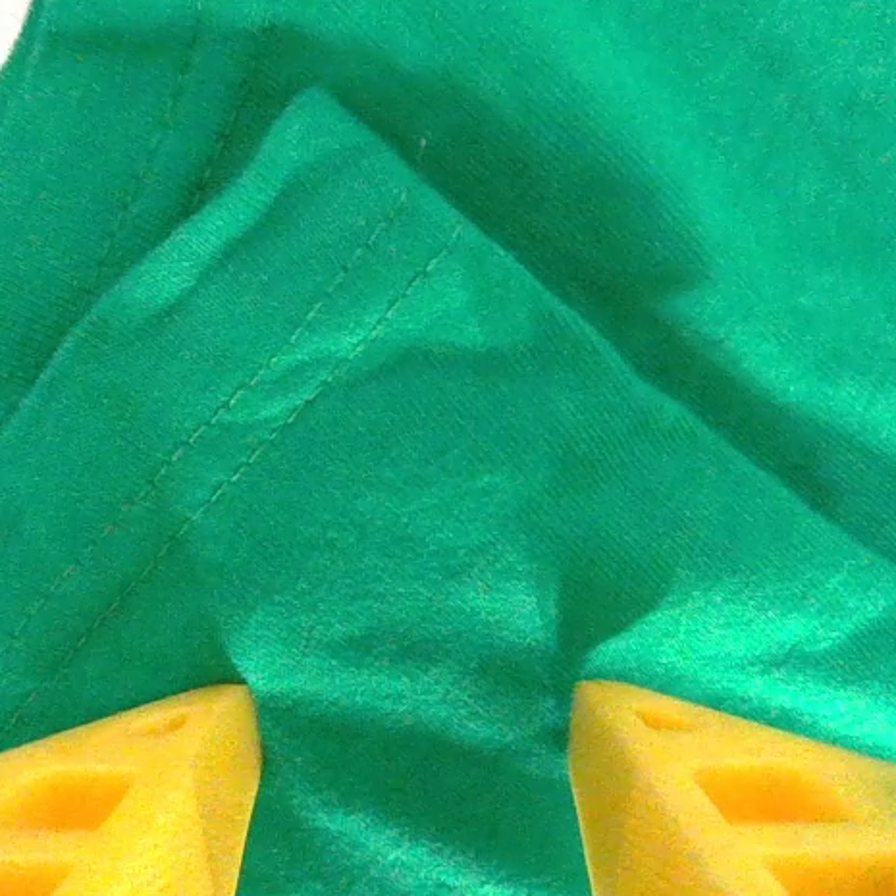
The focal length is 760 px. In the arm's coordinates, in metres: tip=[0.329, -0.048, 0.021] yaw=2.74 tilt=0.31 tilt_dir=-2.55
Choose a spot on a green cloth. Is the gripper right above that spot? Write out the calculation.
Green cloth: pixel (401, 351)
Spot straight below the gripper: (411, 722)
Error right in the picture ≈ -0.001 m
Error up in the picture ≈ 0.045 m
Picture right, in the arm's axes = (cos(yaw), sin(yaw)) = (cos(2.74), sin(2.74)) = (-0.920, 0.391)
Picture up, in the arm's axes = (-sin(yaw), cos(yaw)) = (-0.391, -0.920)
Move = error right × picture right + error up × picture up = -0.001 × (-0.920, 0.391) + 0.045 × (-0.391, -0.920) = (-0.017, -0.042) m
Target = tip + move = (0.329, -0.048) + (-0.017, -0.042) = (0.312, -0.090) m
Distance to move = √((-0.017)² + (-0.042)²) = 0.045 m
Lined up (within 0.02 m)? 0.045 ≥ 0.02, so no
